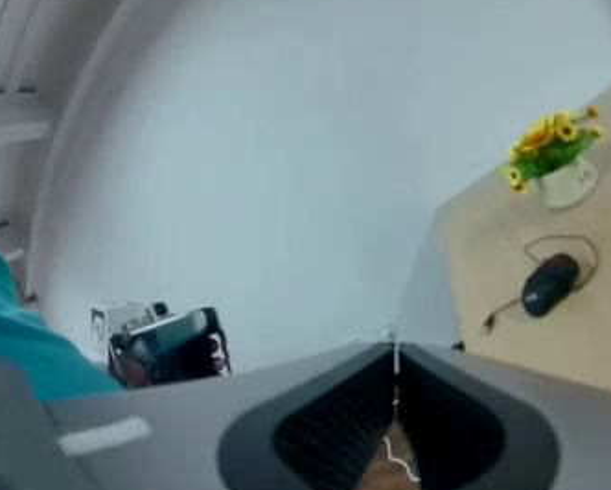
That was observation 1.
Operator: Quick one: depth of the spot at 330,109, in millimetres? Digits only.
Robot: 1048
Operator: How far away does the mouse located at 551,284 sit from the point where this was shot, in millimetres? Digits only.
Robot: 248
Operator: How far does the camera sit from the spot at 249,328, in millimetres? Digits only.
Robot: 1700
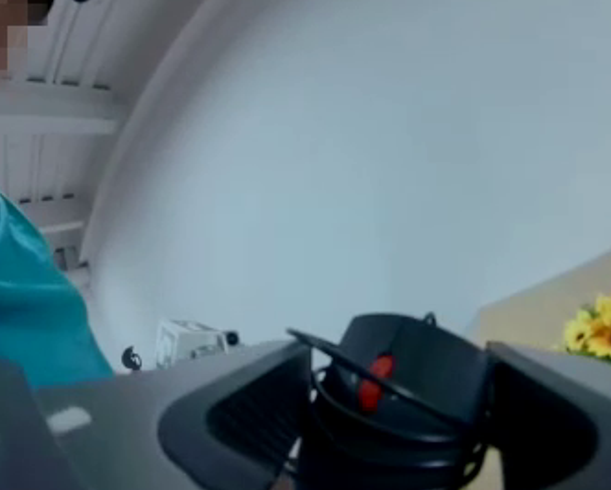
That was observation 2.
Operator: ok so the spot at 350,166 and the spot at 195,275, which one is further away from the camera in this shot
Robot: spot at 195,275
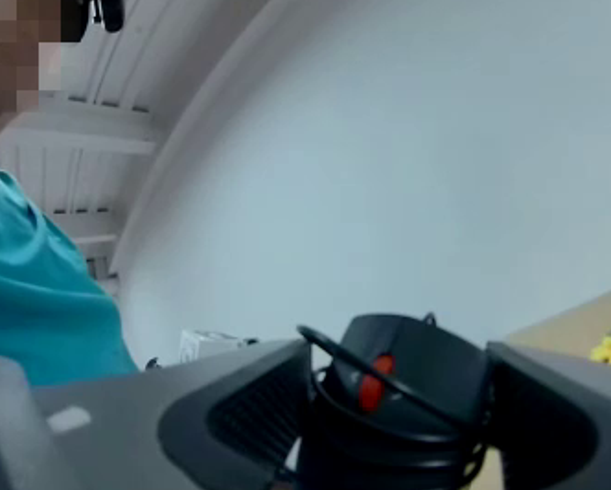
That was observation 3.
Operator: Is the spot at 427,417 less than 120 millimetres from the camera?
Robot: yes
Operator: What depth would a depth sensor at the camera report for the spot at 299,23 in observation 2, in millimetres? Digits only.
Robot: 991
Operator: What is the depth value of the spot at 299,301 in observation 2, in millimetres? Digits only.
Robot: 1320
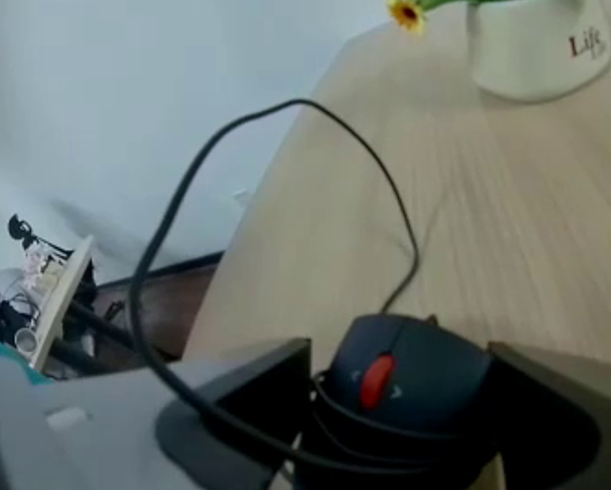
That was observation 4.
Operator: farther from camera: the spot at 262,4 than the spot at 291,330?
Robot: yes
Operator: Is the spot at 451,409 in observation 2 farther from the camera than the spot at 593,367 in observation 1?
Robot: no
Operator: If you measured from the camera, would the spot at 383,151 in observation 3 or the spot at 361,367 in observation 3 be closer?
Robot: spot at 361,367 in observation 3
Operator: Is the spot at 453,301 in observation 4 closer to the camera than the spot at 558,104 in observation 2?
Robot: yes
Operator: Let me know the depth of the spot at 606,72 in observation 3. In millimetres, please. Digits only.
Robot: 400
